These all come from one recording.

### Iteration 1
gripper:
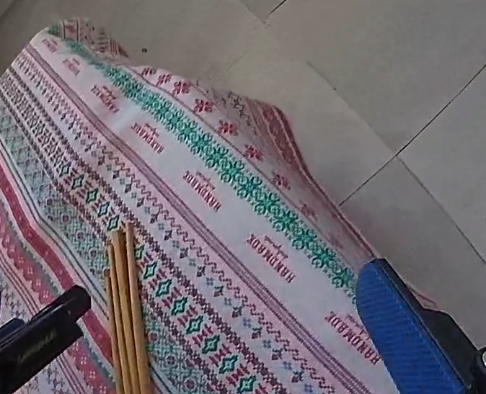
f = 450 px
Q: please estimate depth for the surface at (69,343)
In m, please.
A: 0.204 meters.
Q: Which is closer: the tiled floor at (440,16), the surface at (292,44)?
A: The tiled floor at (440,16).
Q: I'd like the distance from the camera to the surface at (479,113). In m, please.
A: 0.473 meters.
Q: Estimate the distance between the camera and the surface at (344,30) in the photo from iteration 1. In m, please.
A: 0.575 meters.

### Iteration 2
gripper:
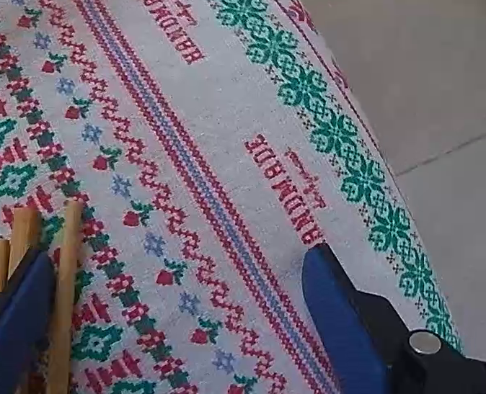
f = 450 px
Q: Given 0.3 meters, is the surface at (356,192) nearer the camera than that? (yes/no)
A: Yes.
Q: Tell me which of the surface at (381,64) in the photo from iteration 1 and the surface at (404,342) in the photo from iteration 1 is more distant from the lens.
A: The surface at (381,64) in the photo from iteration 1.
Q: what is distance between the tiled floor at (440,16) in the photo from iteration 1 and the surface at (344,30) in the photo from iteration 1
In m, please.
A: 0.138 meters.
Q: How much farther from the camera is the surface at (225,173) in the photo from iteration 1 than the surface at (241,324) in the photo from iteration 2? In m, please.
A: 0.183 meters.
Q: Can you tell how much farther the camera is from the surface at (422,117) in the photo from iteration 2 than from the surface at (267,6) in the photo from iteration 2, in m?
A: 0.292 meters.
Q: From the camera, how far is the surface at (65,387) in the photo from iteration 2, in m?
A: 0.106 meters.
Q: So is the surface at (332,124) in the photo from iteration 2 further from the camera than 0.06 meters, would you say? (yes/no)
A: Yes.
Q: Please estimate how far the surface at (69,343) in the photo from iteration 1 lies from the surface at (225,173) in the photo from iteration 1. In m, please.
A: 0.153 meters.
